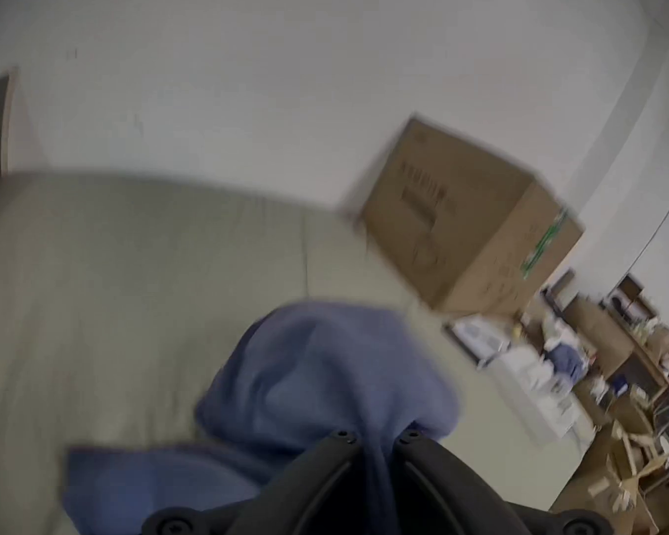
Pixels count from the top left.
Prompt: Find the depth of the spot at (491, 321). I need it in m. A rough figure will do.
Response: It's about 0.87 m away.

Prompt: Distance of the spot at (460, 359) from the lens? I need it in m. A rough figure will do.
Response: It's 0.62 m away.

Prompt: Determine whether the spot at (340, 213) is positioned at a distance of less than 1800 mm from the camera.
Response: Yes

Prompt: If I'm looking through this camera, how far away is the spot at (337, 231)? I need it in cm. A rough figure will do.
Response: Somewhere near 94 cm.

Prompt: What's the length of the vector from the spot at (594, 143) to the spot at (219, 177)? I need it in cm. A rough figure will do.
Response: It's about 228 cm.

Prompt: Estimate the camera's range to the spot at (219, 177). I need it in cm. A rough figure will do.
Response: It's 91 cm away.

